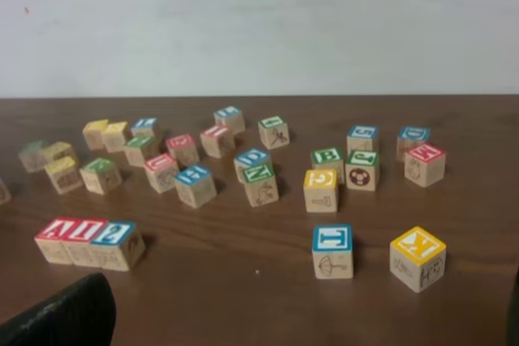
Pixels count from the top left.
Prompt: Am I right that the yellow block at (417, 244) is wider than 1 cm?
A) No B) Yes
Response: B

Prompt: What's the z-distance of the yellow block at (417, 244) from the camera?
A) 29.5 cm B) 16.1 cm
Response: A

